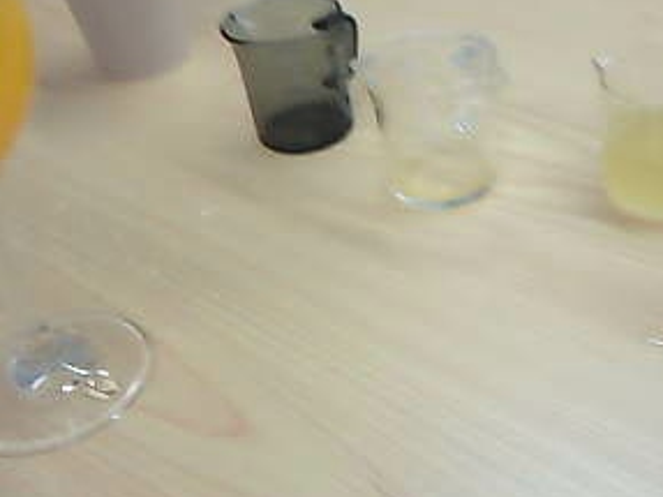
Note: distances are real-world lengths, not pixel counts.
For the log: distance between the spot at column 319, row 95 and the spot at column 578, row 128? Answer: 12.6 cm
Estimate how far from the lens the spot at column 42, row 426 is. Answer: 39.4 cm
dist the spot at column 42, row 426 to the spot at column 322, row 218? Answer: 14.9 cm
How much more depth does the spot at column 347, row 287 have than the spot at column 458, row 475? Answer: 8.9 cm
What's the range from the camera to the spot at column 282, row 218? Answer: 47.8 cm
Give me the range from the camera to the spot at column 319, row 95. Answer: 50.5 cm
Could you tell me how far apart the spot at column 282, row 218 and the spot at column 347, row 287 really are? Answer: 6.4 cm
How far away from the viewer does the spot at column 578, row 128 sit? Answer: 49.7 cm
